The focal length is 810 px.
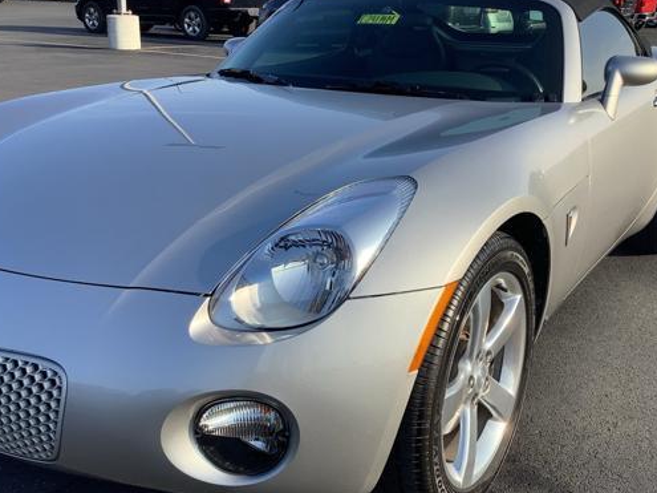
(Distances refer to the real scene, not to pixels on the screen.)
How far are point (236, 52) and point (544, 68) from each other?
56.6 inches

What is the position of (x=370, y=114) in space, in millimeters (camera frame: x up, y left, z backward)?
(436, -141, -2686)

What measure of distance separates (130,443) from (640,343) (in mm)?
2325

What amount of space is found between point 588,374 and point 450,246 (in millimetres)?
1414

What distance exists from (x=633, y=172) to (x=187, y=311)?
229cm

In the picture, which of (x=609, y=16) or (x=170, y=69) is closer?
(x=609, y=16)

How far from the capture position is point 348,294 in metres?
1.76

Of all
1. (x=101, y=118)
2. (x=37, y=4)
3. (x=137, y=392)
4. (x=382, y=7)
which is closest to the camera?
(x=137, y=392)

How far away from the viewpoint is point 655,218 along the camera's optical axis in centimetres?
428

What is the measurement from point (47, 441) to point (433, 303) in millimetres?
925

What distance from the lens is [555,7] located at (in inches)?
129

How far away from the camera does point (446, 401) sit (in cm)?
203

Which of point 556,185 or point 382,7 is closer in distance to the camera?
point 556,185

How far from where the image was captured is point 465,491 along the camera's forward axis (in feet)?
6.89

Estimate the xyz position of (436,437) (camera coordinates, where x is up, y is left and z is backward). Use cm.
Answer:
(-46, -26, -191)

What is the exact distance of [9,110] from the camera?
9.94 ft

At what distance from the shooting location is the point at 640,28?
2909 centimetres

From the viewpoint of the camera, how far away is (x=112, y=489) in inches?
88.9

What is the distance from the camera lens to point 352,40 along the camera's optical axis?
11.1ft

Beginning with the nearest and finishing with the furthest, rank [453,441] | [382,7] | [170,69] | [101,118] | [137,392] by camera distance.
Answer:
[137,392] < [453,441] < [101,118] < [382,7] < [170,69]

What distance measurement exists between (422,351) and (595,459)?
0.99 m

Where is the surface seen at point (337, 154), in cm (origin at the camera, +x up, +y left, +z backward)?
(26, -3, -228)
